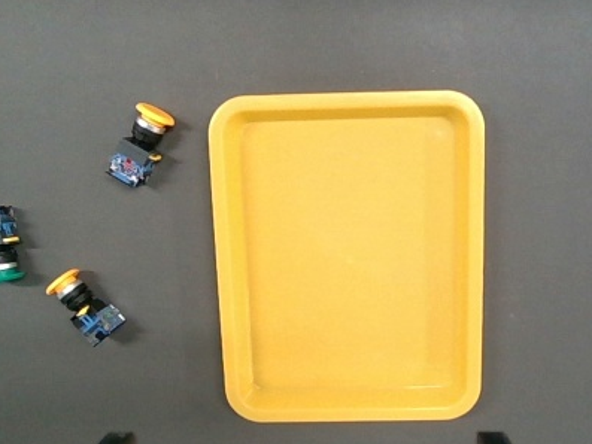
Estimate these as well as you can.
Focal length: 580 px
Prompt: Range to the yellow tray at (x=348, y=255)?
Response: I'd say 59.9 cm.

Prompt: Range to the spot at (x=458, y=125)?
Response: I'd say 56.4 cm.

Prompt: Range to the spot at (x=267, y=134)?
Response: I'd say 59.3 cm.

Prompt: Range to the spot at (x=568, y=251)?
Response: I'd say 57.7 cm.

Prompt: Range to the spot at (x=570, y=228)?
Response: I'd say 57.4 cm.

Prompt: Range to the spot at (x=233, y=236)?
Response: I'd say 58.9 cm.

